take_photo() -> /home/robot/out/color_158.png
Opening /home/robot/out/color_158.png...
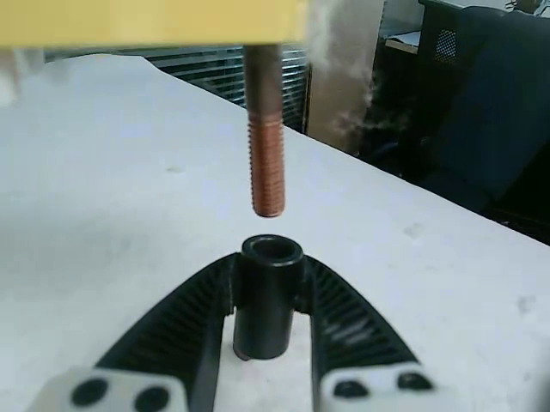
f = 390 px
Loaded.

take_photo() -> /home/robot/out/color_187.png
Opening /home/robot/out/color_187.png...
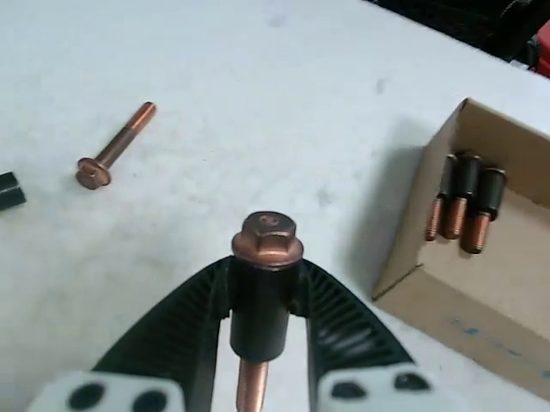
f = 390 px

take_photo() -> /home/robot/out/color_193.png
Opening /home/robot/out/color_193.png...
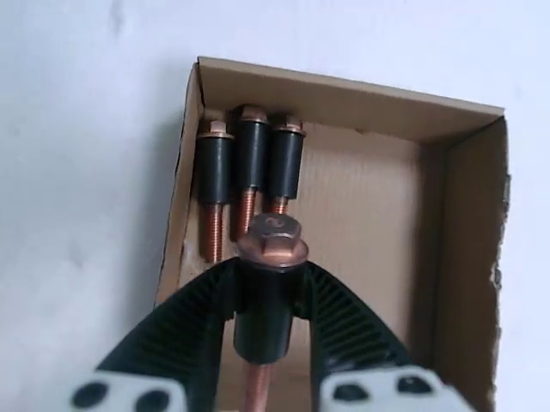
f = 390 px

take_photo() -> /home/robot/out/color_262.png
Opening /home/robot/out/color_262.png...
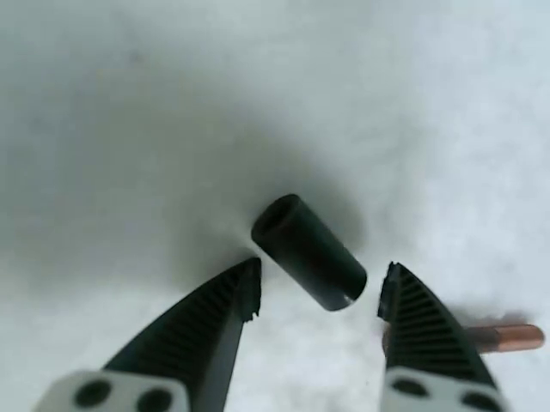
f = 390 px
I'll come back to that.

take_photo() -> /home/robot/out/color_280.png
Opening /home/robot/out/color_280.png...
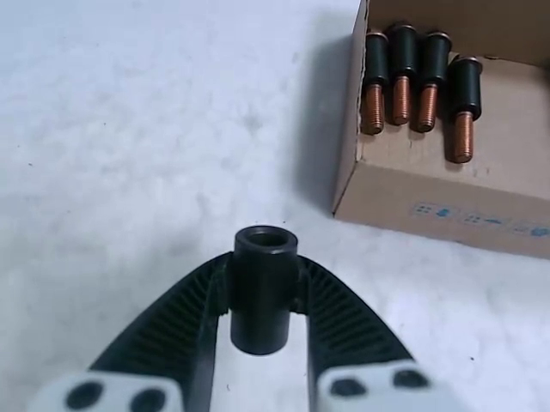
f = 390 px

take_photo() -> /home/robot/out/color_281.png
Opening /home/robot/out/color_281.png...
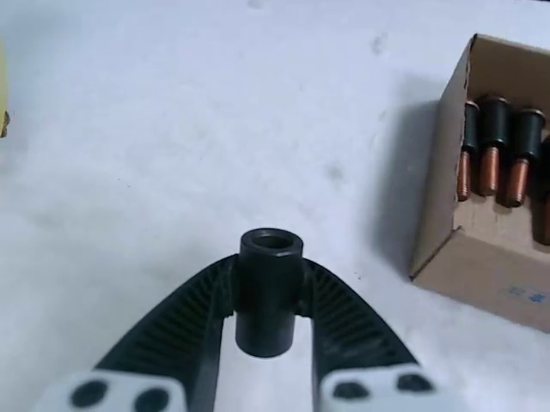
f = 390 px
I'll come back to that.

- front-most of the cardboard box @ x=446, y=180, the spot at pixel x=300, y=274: The spot at pixel x=300, y=274
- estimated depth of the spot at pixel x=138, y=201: 0.216 m
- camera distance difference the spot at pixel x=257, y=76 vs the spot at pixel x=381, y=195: 0.052 m
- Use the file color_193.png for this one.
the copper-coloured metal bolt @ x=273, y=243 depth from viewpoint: 0.113 m
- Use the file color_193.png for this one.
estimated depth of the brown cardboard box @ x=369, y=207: 0.228 m
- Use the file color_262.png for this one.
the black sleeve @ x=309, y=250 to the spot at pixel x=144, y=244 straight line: 0.052 m
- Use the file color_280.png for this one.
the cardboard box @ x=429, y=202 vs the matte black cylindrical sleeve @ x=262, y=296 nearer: The matte black cylindrical sleeve
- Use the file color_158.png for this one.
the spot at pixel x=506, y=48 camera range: 0.414 m
